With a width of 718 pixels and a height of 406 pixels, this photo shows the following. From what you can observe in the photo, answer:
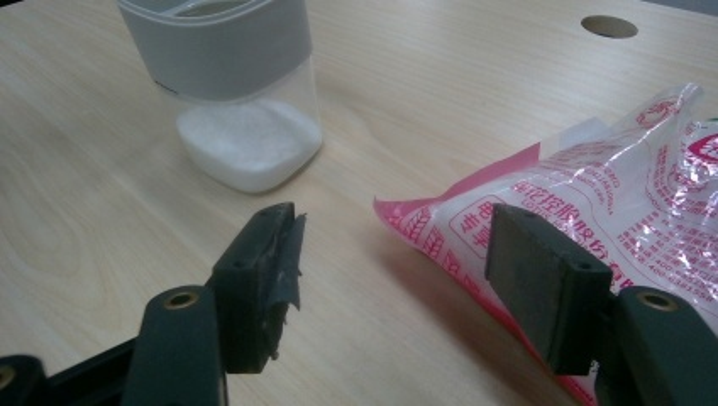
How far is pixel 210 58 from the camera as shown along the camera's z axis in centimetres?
15.5

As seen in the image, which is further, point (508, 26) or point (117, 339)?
point (508, 26)

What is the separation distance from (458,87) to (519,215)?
0.229m

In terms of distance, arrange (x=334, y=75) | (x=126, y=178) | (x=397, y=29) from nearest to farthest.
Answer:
1. (x=126, y=178)
2. (x=334, y=75)
3. (x=397, y=29)

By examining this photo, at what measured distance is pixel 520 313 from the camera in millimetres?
84

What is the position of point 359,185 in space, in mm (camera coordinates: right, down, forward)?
(1, -11, 227)

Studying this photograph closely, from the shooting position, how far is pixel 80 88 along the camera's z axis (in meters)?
0.310

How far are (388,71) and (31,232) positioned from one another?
0.269 meters

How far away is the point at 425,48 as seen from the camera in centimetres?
33.6

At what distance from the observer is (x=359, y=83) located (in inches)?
11.82

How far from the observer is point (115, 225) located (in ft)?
0.696

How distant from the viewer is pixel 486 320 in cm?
17.0

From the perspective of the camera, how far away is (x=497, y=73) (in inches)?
12.03

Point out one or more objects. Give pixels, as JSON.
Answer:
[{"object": "pink-and-clear bag", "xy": [610, 203]}]

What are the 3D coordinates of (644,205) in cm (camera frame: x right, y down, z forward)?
(12.2, 0.1, 15.6)

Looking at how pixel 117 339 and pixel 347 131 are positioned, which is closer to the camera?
pixel 117 339

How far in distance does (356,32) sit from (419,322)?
0.292 m

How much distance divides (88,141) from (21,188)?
51 mm
